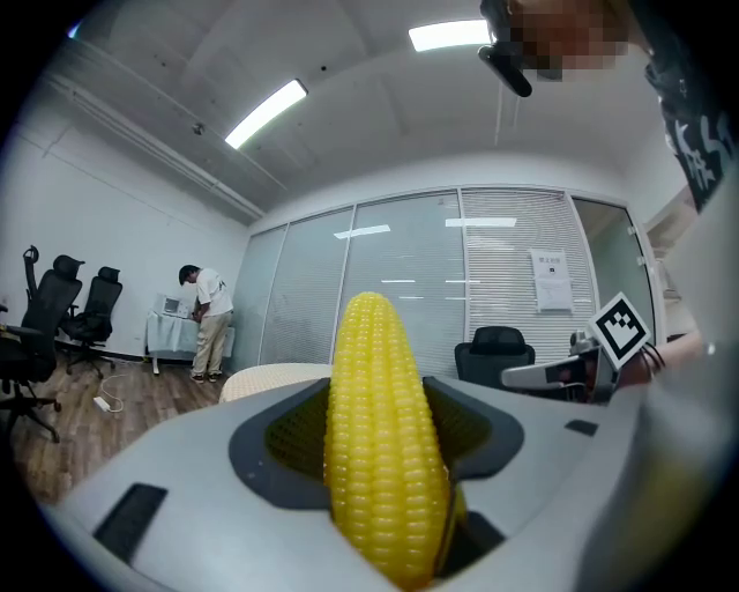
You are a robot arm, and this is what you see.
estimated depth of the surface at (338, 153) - 7 feet.
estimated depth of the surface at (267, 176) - 8 feet.
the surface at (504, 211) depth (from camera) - 4 feet.
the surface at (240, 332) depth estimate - 7 feet.
